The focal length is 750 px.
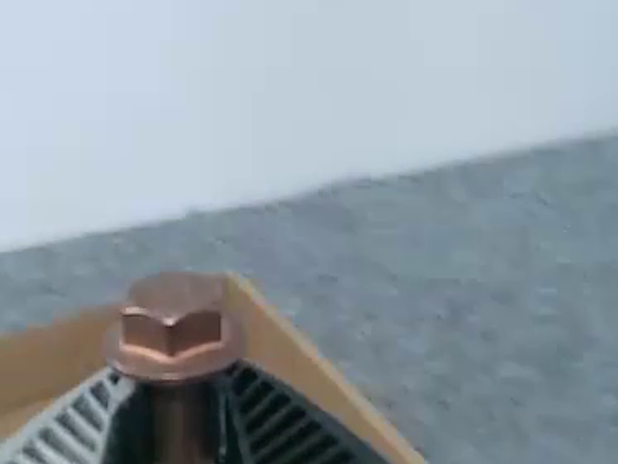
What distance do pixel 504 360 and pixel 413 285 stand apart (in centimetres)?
6.4

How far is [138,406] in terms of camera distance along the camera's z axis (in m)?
0.11

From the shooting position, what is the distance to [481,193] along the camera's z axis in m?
0.48

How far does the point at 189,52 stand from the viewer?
436mm

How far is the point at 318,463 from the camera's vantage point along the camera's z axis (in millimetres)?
92

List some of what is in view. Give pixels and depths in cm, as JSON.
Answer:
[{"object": "bolt", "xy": [176, 332], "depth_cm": 10.5}]

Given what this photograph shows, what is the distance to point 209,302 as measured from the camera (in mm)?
108

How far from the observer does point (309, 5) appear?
45.3 cm

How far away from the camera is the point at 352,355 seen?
34.1cm

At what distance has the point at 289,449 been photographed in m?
0.10

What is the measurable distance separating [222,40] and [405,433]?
0.25 metres

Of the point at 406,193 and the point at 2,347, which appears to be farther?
the point at 406,193

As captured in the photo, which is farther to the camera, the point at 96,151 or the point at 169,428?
the point at 96,151

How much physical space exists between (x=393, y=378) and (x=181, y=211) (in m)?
0.22

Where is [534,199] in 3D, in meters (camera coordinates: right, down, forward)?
(0.137, -0.019, 0.474)

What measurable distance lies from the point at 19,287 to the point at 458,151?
1.076 ft

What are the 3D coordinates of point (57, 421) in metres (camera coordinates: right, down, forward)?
(-0.034, 0.025, 0.097)

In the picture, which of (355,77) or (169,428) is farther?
(355,77)
